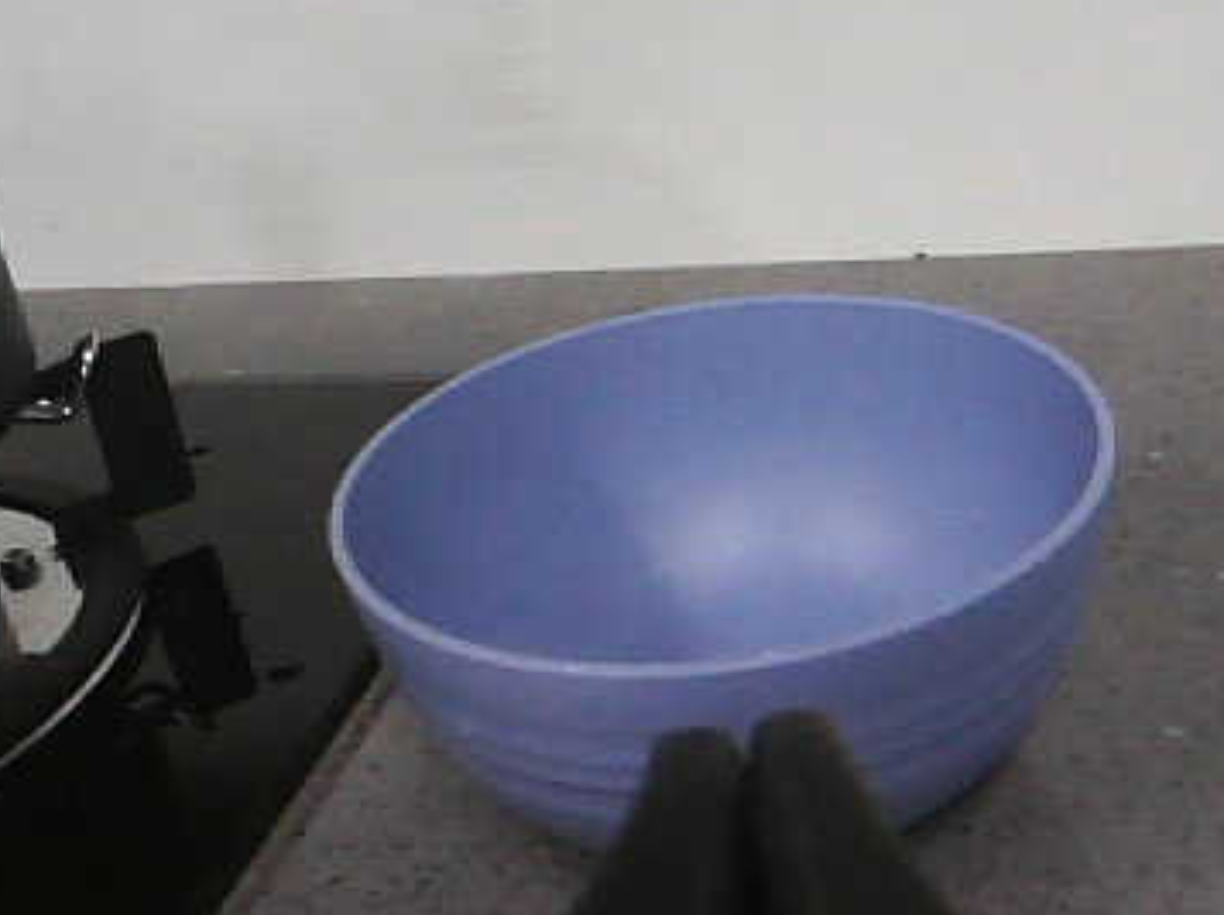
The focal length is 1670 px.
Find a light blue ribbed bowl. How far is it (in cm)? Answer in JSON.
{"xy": [725, 550], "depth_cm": 39.3}
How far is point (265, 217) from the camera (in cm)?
64.3
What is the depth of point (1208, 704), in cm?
35.4
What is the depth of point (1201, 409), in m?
0.472
